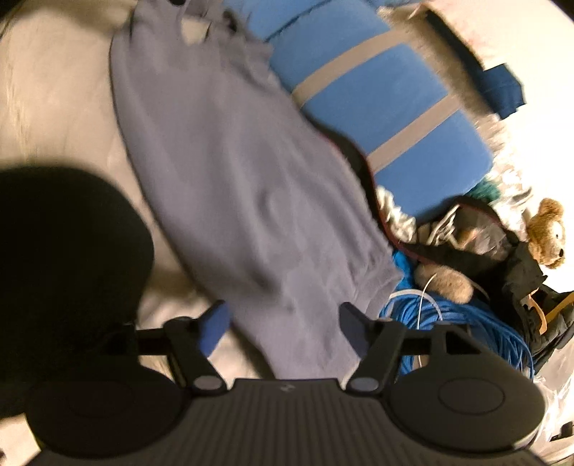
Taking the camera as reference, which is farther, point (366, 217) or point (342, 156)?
point (342, 156)

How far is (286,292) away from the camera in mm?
227

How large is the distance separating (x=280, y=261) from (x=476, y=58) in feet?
2.34

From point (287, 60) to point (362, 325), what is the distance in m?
0.62

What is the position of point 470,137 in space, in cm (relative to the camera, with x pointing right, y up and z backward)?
(44.0, 24.8, -48.3)

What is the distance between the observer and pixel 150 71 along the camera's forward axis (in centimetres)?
23.4

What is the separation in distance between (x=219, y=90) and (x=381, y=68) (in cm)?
40.5

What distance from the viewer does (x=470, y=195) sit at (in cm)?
52.5

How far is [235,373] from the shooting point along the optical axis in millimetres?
180

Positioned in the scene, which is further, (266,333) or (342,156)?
(342,156)

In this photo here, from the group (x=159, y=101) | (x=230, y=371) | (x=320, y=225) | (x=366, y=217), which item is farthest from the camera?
(x=366, y=217)

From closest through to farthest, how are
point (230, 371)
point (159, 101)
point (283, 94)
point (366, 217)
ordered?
point (230, 371)
point (159, 101)
point (366, 217)
point (283, 94)

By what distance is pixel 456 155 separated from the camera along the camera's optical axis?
1.625ft

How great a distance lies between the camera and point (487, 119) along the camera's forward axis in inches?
20.48

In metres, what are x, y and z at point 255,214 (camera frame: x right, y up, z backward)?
(-0.027, 0.025, -0.239)

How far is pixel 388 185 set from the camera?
546mm

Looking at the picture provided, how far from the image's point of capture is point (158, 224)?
18.9 cm

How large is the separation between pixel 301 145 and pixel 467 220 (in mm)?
407

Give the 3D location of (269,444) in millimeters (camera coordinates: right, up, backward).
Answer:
(-3, -37, -38)

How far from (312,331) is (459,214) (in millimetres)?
483

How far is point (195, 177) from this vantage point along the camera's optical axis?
225mm

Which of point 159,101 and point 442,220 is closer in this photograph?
point 159,101

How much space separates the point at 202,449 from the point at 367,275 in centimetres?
35.7
